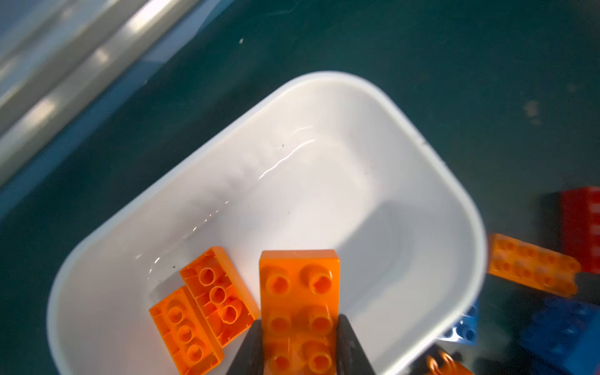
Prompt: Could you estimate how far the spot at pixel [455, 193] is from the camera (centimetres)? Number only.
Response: 11.9

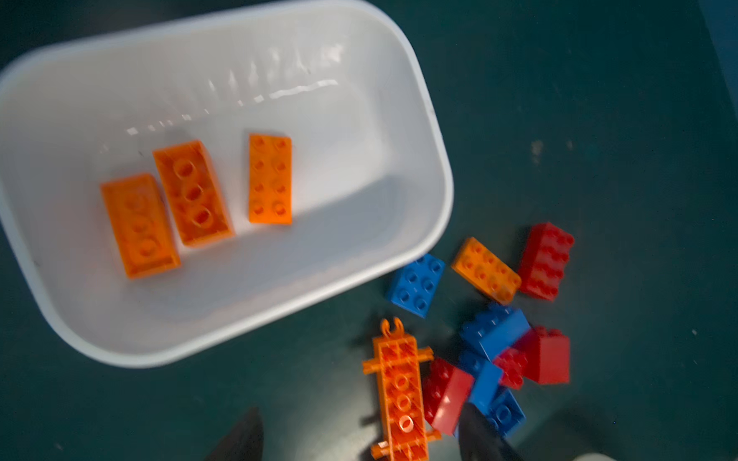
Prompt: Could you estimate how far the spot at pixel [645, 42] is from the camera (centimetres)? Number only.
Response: 34.3

